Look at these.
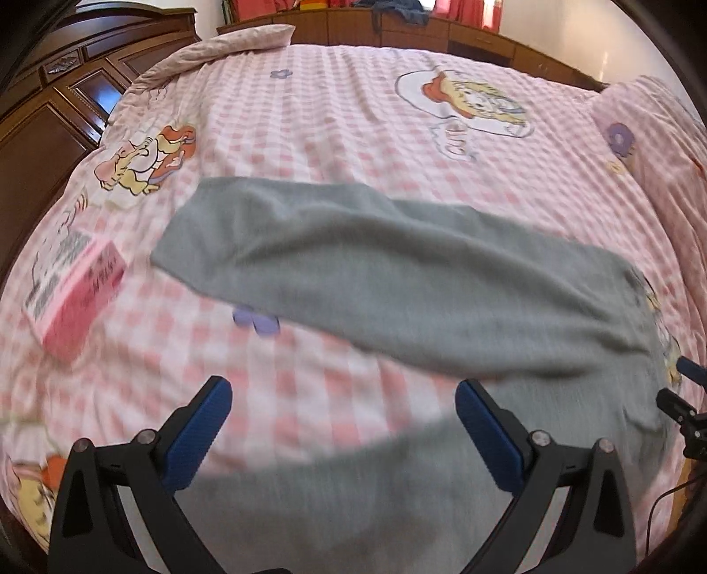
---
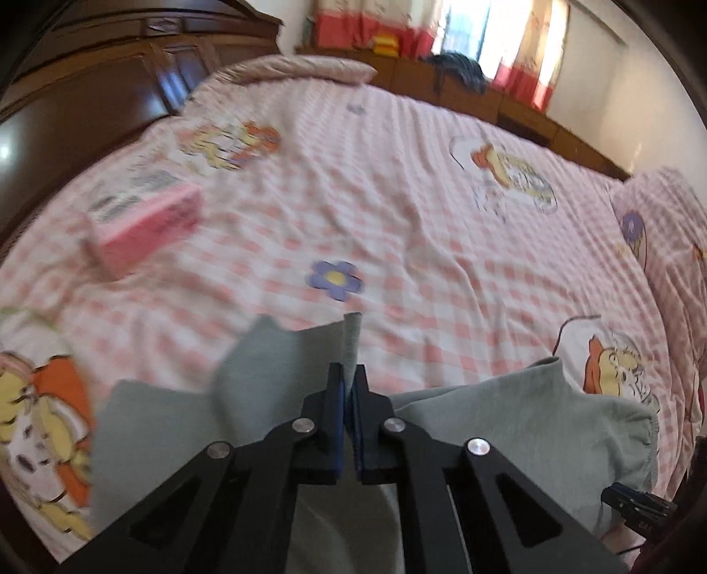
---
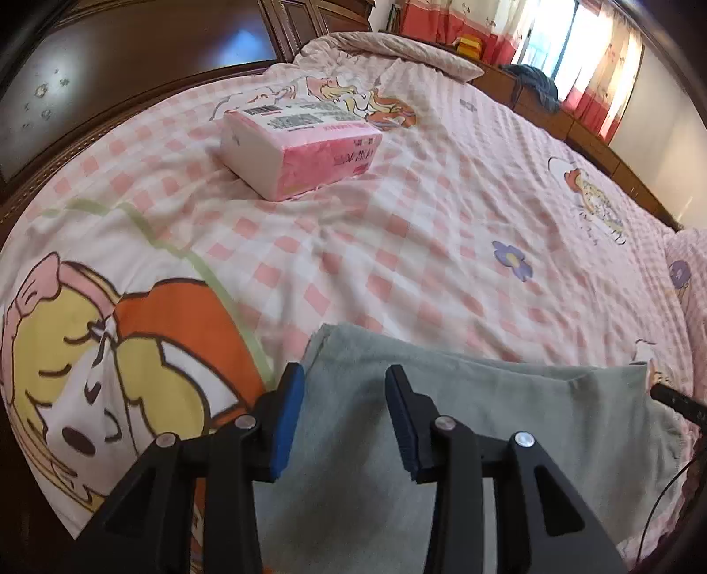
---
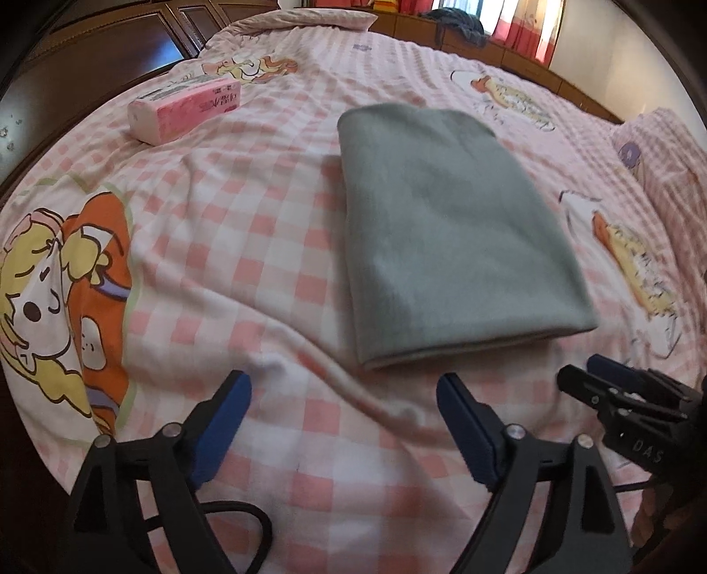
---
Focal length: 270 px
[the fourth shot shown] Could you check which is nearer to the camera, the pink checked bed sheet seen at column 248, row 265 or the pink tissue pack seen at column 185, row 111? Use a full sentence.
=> Of the pink checked bed sheet seen at column 248, row 265 and the pink tissue pack seen at column 185, row 111, the camera is closer to the pink checked bed sheet.
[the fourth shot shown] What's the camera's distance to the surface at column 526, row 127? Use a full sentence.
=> Along the camera's viewing axis, the surface at column 526, row 127 is 16.2 inches out.
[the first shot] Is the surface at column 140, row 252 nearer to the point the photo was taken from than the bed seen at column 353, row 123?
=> yes
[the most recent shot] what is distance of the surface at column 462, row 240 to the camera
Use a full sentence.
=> The camera sees the surface at column 462, row 240 at a depth of 5.6 inches.
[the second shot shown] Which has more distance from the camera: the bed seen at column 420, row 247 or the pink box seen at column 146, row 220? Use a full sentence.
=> Between the pink box seen at column 146, row 220 and the bed seen at column 420, row 247, the one lying at greater depth is the bed.
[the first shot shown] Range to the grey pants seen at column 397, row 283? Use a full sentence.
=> The distance from the camera to the grey pants seen at column 397, row 283 comes out to 8.3 inches.
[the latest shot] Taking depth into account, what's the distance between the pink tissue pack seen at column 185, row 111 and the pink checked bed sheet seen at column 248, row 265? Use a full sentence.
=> Taking depth into account, the pink tissue pack seen at column 185, row 111 and the pink checked bed sheet seen at column 248, row 265 are 10.2 inches apart.
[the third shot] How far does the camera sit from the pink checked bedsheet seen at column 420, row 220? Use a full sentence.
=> The image puts the pink checked bedsheet seen at column 420, row 220 at a depth of 8.6 inches.
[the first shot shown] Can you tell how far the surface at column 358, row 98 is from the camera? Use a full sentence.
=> The surface at column 358, row 98 sits 16.0 inches from the camera.
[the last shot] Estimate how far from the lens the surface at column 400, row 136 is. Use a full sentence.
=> Seen from the camera, the surface at column 400, row 136 lies at a depth of 6.6 inches.
